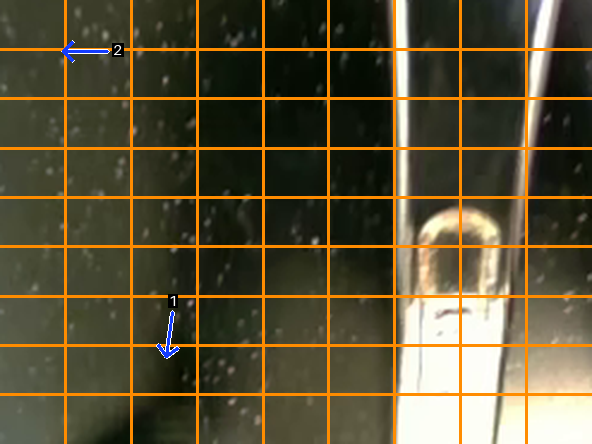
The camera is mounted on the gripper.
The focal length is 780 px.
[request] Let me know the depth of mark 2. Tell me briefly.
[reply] Estimated at 83 millimeters.
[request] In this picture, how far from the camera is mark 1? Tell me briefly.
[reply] It's 98 millimeters away.
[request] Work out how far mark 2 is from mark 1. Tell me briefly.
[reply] 38 millimeters
